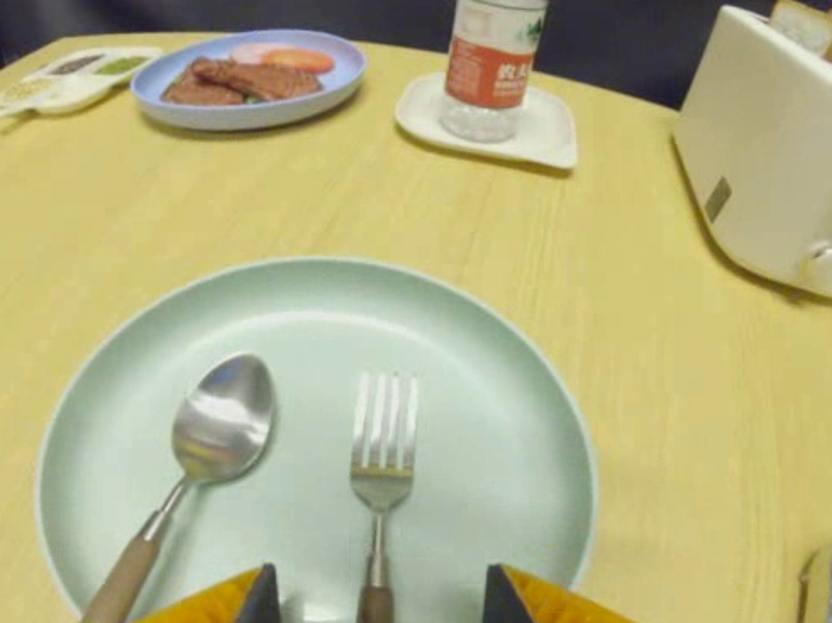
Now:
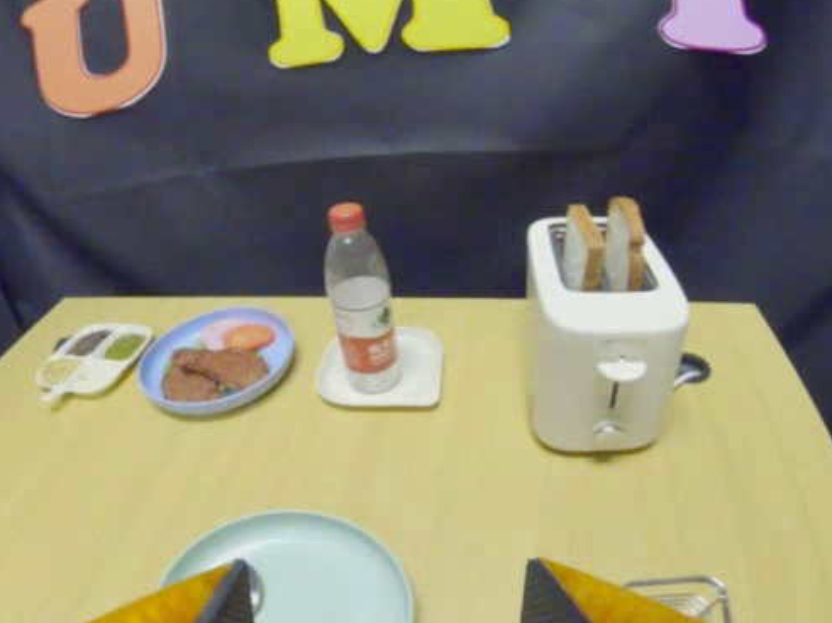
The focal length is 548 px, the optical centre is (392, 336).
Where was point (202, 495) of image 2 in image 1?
[189, 237]
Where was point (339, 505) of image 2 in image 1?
[427, 276]
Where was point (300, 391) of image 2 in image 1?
[367, 122]
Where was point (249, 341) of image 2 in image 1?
[299, 63]
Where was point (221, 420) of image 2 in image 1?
[240, 141]
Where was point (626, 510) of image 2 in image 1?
[818, 371]
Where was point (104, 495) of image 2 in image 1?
[32, 233]
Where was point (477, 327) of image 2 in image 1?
[601, 118]
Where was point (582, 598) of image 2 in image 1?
on the gripper
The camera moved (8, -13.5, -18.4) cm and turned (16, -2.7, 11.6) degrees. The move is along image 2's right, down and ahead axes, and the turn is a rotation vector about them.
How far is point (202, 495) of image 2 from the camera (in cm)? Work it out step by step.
In image 1: (189, 237)
Lens distortion: too large to triangulate
Depth by eye: about 48.9 cm
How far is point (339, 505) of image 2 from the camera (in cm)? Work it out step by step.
In image 1: (427, 276)
Lens distortion: too large to triangulate
Depth by eye: about 47.0 cm
